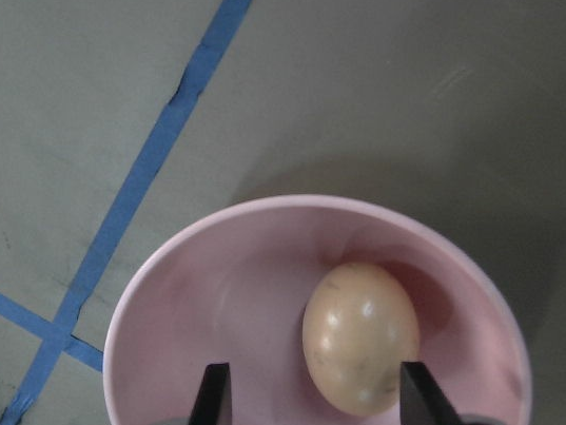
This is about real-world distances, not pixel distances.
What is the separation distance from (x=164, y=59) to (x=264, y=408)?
147 millimetres

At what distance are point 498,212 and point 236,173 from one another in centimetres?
10.1

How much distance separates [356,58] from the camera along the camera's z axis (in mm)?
177

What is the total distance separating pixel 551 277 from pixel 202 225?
0.139 m

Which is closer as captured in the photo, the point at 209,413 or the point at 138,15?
the point at 209,413

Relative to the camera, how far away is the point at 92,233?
0.675 ft

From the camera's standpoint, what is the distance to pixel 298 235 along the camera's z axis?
17.8 cm

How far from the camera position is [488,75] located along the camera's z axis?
17.4 centimetres

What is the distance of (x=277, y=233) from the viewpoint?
0.574 feet

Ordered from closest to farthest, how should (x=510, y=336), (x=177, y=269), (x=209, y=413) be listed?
(x=209, y=413), (x=510, y=336), (x=177, y=269)

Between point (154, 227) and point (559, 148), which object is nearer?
point (559, 148)

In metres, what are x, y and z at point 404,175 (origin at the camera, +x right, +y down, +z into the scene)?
(0.046, -0.014, 0.185)

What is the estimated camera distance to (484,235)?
0.189 metres

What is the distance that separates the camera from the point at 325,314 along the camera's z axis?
0.563ft

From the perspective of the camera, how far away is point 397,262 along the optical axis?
17.7 centimetres

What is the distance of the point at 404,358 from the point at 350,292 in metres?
0.029

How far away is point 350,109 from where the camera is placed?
0.181 m

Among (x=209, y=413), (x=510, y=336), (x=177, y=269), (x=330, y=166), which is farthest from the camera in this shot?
(x=330, y=166)

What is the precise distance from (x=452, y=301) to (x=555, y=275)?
5.1cm

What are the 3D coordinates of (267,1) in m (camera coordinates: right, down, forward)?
(-0.006, -0.076, 0.176)

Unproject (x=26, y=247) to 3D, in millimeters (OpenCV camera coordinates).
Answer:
(-112, 15, 211)
